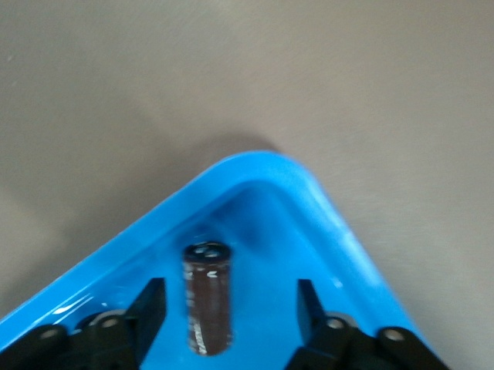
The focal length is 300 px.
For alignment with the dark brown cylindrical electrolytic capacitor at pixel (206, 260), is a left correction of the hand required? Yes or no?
yes
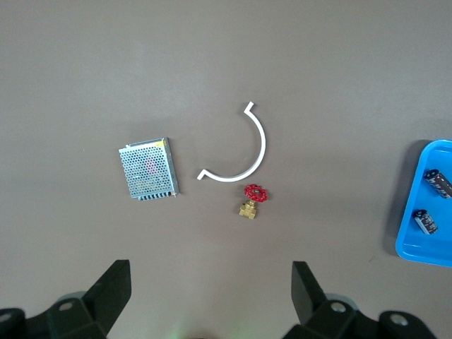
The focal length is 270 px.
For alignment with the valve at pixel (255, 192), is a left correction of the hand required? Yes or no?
no
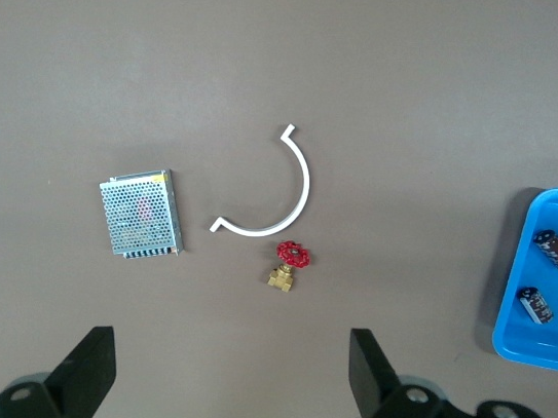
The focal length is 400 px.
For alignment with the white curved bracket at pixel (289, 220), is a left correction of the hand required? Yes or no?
no
